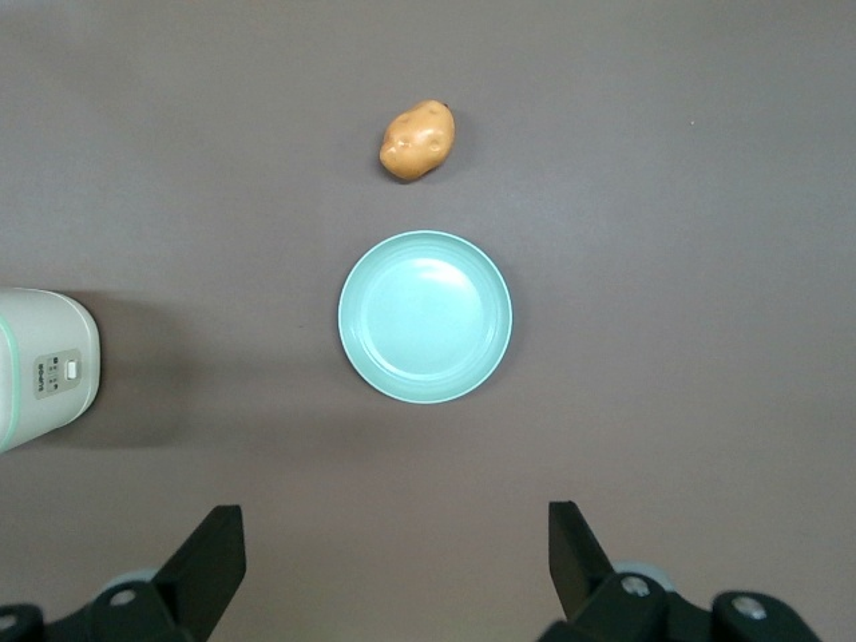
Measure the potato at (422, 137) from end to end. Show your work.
Real size ~ 9.2 cm
Edge pixels: (381, 165), (453, 117)
Apparent size = sqrt((453 - 381)**2 + (165 - 117)**2) = 87 px
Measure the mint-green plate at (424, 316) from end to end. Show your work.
Real size ~ 20.1 cm
Edge pixels: (337, 316), (512, 316)
Apparent size = 512 - 337 = 175 px
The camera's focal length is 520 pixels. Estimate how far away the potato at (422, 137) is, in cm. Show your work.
Depth = focal length * real size / apparent size = 520 * 9.2 / 87 = 55.0 cm
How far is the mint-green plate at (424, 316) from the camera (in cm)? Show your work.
Depth = focal length * real size / apparent size = 520 * 20.1 / 175 = 59.7 cm
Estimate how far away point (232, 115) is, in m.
0.59
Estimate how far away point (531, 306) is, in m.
0.61
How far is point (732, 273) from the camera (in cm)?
61.6
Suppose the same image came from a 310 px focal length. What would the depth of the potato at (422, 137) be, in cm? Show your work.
Depth = focal length * real size / apparent size = 310 * 9.2 / 87 = 32.8 cm
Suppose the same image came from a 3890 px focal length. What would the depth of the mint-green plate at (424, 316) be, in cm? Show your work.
Depth = focal length * real size / apparent size = 3890 * 20.1 / 175 = 446.8 cm
